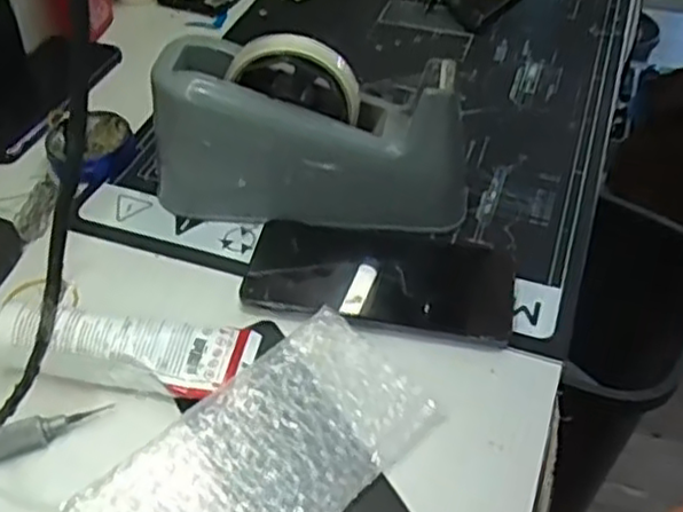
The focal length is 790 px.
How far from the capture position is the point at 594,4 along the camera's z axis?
75.3 centimetres

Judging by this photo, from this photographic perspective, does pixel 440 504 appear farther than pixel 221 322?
No

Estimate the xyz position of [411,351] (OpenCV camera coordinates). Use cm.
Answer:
(4.0, 5.4, 45.0)

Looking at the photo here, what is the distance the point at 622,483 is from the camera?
124.8 cm

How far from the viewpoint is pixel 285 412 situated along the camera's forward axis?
40.1cm

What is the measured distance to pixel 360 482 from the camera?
1.277ft

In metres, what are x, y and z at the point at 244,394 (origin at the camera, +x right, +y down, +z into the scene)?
(-0.050, 0.071, 0.403)

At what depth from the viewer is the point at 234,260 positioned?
1.658ft

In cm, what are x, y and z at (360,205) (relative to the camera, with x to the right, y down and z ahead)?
(1.2, -3.4, 52.4)

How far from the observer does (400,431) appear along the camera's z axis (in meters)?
0.409

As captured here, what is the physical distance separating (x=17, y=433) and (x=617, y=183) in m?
1.083

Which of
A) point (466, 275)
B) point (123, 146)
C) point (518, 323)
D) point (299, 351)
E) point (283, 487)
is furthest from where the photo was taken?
point (123, 146)

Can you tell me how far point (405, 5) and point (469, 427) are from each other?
0.454m

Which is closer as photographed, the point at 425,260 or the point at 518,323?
the point at 518,323

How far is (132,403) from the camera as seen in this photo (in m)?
0.421

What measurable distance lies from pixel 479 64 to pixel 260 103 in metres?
0.268

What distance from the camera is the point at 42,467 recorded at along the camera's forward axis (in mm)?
397

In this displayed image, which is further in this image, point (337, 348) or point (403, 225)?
point (403, 225)

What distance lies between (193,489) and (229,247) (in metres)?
0.183

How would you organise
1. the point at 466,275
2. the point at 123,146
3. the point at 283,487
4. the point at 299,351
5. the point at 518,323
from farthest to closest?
the point at 123,146
the point at 466,275
the point at 518,323
the point at 299,351
the point at 283,487

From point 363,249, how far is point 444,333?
0.330 ft

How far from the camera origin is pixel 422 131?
48.0 cm

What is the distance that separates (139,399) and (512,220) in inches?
10.52
